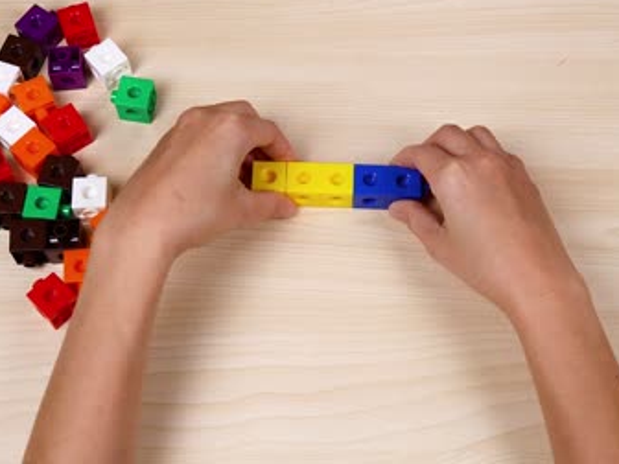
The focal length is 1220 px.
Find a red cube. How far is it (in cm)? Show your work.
Position in the image: (54, 299)
Endpoints: (39, 278), (67, 321)
Size in the image = sqrt((67 - 39)**2 + (321 - 278)**2) = 51 px
Real size ~ 2.8 cm
Distance = focal length * real size / size in the image = 1220 * 2.8 / 51 = 67.0 cm
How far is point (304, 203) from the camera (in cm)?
70.4
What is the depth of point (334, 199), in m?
0.70
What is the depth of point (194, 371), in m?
0.66
